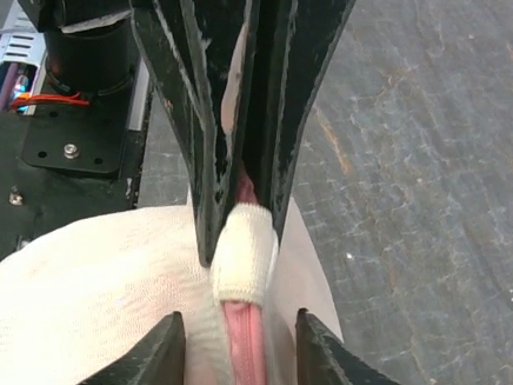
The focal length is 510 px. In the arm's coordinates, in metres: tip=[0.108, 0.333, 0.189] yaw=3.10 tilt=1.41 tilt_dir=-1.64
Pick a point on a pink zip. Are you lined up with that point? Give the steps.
Pink zip: pixel (242, 314)
Where the gripper would land if lowered vertically: (240, 323)
Offset right in the picture: about -0.005 m
Offset up in the picture: about -0.011 m
Picture right, in the arm's axes = (cos(yaw), sin(yaw)) = (cos(3.10), sin(3.10)) = (-0.999, 0.042)
Picture up, in the arm's axes = (-sin(yaw), cos(yaw)) = (-0.042, -0.999)
Move = offset right * picture right + offset up * picture up = -0.005 * (-0.999, 0.042) + (-0.011) * (-0.042, -0.999) = (0.005, 0.011) m
Target = tip + move = (0.108, 0.333) + (0.005, 0.011) = (0.113, 0.344) m
Distance to move = sqrt(0.005^2 + 0.011^2) = 0.012 m
Lined up (within 0.02 m)? 0.012 < 0.02, so yes
